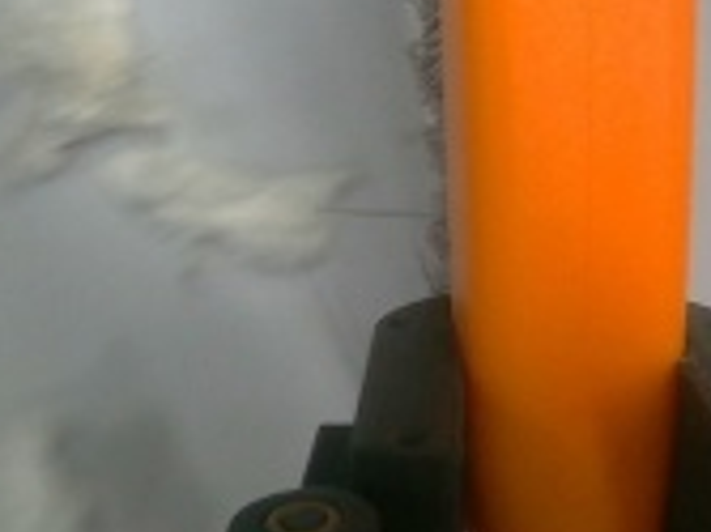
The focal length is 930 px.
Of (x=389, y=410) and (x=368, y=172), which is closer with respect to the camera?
(x=389, y=410)

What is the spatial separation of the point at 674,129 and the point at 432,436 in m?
0.036

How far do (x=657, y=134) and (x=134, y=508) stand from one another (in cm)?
12.3

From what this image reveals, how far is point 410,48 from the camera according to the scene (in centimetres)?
18.0

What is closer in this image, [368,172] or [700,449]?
[700,449]

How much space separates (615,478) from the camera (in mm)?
86

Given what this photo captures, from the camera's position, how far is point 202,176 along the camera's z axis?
0.176 metres

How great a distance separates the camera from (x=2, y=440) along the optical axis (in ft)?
0.561

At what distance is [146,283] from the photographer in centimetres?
17.5

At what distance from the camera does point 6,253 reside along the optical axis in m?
0.176

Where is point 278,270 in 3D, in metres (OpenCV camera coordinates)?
(-0.014, 0.001, 0.175)

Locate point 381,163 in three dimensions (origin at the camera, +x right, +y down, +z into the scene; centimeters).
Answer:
(0.5, -1.9, 17.7)

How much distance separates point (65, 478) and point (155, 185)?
0.180ft

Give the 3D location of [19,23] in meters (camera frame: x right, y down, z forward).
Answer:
(-0.061, -0.045, 0.183)

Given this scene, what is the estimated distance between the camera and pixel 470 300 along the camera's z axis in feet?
0.294

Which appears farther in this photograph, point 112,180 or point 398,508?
point 112,180

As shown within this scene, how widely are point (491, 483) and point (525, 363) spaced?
1.3cm

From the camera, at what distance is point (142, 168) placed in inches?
6.95

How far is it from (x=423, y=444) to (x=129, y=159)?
0.380 ft

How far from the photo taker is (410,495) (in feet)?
0.246
